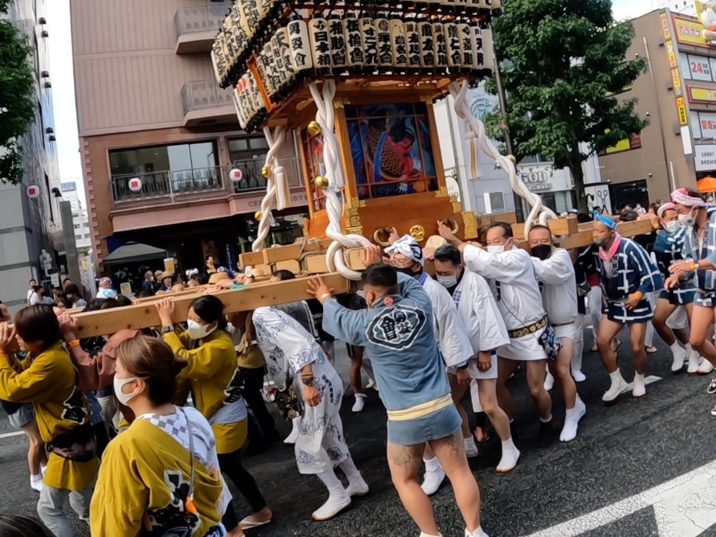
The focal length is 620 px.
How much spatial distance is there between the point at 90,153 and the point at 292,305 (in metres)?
18.8

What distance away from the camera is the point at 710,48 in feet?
108

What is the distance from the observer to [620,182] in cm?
3362

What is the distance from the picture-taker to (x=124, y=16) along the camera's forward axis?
2243cm

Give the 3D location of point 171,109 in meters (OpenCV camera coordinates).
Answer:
(-6.80, -5.80, 22.56)

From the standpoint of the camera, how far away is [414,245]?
4602 mm

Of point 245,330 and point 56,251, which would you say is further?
point 56,251

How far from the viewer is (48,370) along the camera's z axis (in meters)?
3.67

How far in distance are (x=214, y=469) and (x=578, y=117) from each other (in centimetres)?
1862

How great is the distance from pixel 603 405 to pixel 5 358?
537 cm

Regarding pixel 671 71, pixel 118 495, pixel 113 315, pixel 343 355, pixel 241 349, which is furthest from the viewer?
pixel 671 71

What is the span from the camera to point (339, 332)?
3.83 metres

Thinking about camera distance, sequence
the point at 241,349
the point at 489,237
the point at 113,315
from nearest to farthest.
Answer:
the point at 113,315
the point at 489,237
the point at 241,349

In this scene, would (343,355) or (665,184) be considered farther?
(665,184)

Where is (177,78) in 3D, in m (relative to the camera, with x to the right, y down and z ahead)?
(-6.61, -6.97, 22.70)

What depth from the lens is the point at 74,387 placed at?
12.8ft

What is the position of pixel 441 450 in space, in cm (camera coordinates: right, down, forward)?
(50, 108, 368)

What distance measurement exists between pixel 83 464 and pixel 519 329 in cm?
350

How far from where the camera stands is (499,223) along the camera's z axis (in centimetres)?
522

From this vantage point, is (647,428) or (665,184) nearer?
(647,428)

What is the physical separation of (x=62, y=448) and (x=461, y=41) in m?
4.57

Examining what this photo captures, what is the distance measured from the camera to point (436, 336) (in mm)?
4725

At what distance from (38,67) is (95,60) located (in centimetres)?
1329
